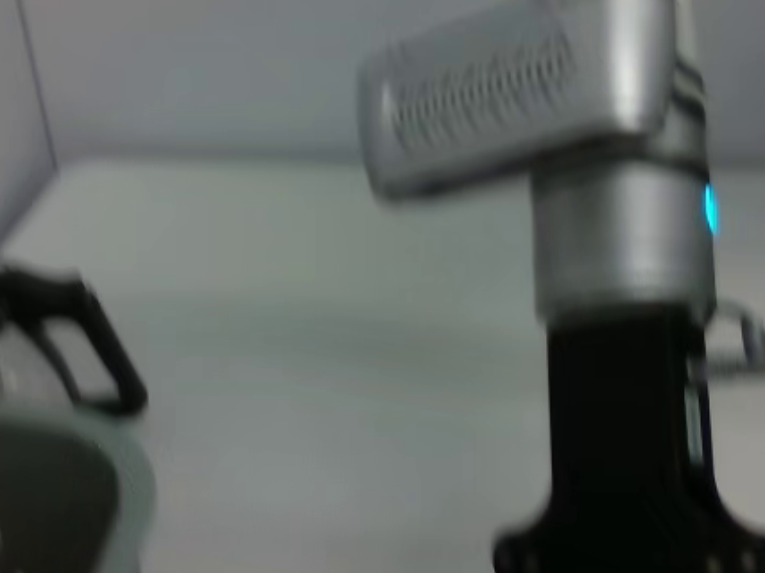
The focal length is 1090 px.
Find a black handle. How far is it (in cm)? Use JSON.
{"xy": [36, 299], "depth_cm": 52.0}
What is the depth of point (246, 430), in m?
0.590
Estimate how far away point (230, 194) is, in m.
0.809
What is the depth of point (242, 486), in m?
0.555
